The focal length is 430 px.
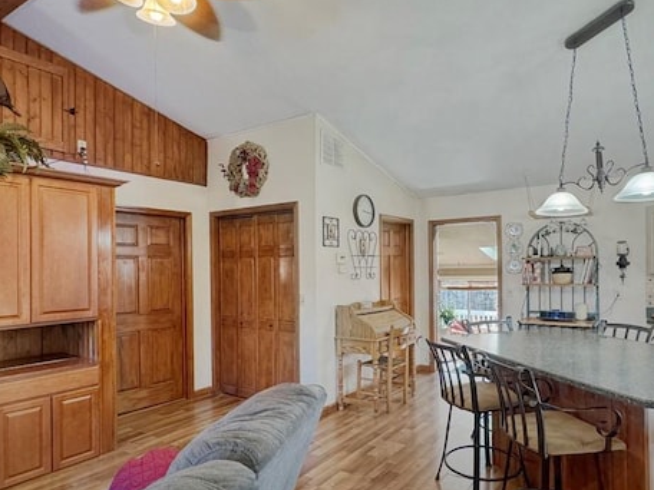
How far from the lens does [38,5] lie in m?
3.54

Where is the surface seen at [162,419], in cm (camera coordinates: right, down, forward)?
(-151, 164, 411)

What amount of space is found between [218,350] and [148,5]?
3.44 metres

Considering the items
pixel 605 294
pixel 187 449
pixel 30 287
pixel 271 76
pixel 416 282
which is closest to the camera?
pixel 187 449

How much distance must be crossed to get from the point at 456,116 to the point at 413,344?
7.88 ft

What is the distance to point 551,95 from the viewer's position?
3.39 meters

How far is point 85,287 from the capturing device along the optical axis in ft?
10.9

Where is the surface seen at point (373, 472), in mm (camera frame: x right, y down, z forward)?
(326, 1562, 2815)

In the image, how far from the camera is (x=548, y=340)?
9.17ft

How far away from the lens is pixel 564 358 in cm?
217

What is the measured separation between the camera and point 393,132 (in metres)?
4.24

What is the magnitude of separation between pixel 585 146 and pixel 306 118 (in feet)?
8.94

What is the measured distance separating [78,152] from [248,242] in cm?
168

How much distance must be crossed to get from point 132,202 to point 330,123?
2034 millimetres

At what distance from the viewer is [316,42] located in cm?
321

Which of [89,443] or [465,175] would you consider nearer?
[89,443]

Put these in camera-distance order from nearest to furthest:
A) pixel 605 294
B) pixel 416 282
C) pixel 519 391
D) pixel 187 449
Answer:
1. pixel 187 449
2. pixel 519 391
3. pixel 605 294
4. pixel 416 282

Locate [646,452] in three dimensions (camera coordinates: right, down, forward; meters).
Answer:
(1.43, 0.93, 1.71)

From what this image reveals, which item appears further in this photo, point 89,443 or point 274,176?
point 274,176

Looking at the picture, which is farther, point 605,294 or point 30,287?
point 605,294

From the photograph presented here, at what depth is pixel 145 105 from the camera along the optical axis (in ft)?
14.8

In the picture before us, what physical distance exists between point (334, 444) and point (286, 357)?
1.21 meters

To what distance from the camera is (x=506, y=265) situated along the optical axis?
5.07 meters
